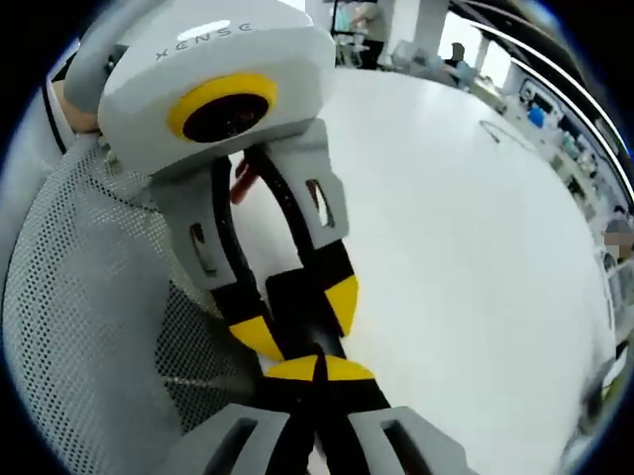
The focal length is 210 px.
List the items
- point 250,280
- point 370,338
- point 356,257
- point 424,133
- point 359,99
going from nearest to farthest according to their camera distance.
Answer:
point 250,280
point 370,338
point 356,257
point 424,133
point 359,99

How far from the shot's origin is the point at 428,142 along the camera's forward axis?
26.7 cm

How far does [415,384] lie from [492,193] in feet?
0.95

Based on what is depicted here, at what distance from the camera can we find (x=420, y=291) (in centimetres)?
15.9

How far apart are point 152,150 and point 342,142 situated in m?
0.26

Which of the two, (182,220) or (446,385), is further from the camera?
(446,385)

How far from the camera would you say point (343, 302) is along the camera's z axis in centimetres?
11.8

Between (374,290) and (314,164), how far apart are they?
4.25 inches

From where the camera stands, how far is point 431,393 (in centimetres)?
11.9

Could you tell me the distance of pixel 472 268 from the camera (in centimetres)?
16.8

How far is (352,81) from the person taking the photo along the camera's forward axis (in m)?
0.41

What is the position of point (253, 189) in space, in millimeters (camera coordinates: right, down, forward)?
(-68, -68, 205)

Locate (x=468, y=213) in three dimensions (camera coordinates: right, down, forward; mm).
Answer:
(180, -49, 201)

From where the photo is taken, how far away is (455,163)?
0.25m

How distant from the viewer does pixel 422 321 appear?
147 millimetres

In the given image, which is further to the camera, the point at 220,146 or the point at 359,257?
the point at 359,257

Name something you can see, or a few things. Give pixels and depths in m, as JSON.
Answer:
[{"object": "remote", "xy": [292, 297], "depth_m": 0.139}]

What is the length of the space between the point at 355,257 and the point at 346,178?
0.10 metres
